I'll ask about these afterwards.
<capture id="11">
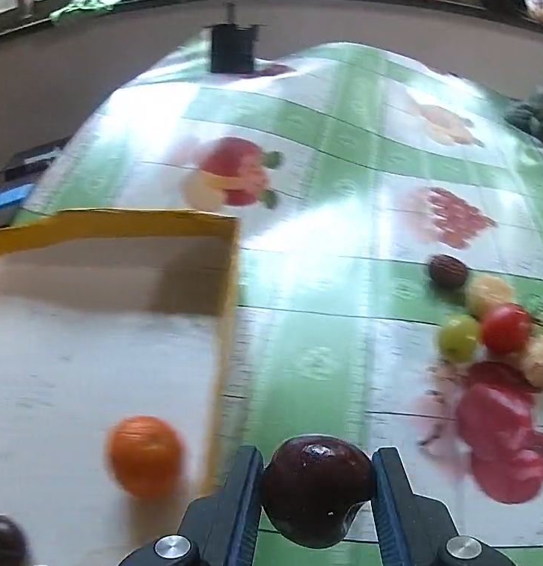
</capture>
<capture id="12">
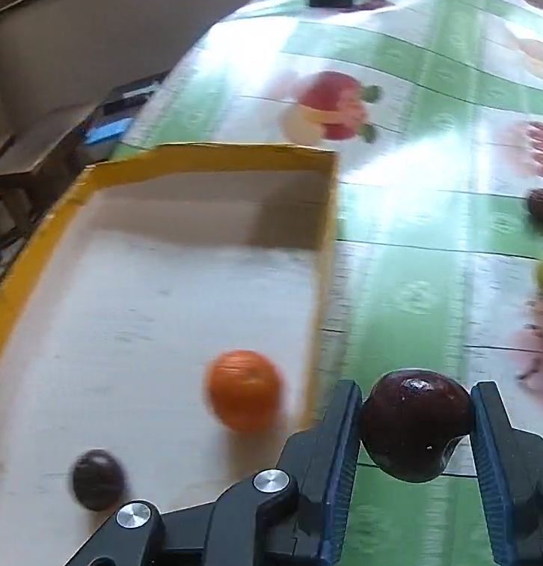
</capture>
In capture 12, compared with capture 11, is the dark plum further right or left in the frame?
Right
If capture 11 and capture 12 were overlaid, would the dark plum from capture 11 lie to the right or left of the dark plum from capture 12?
Left
